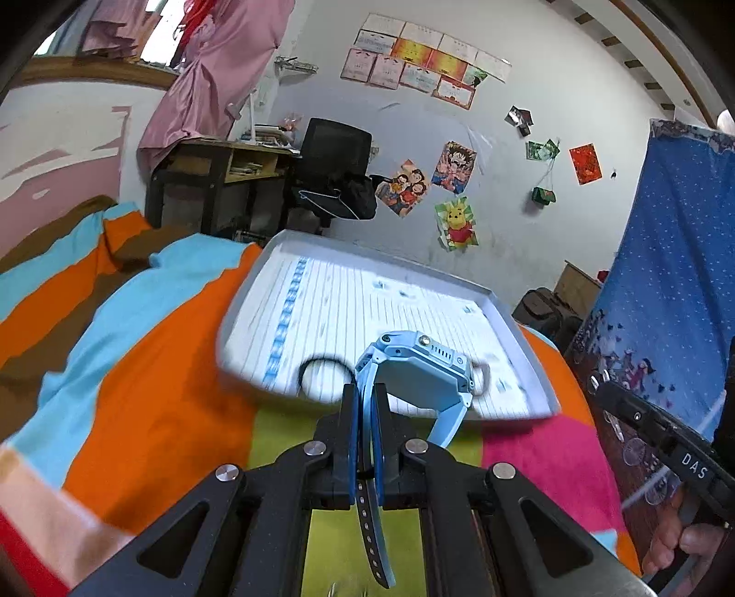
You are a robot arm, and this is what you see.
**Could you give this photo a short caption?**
Gripper holding a watch above a bed

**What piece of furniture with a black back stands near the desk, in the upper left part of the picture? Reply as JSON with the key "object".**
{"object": "chair"}

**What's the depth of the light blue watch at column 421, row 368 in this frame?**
Somewhere near 0.12 meters.

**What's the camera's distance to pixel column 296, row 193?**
Roughly 1.32 meters.

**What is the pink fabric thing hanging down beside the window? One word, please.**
Curtain

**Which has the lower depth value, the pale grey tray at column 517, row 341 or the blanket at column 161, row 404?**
Pretty sure it's the blanket.

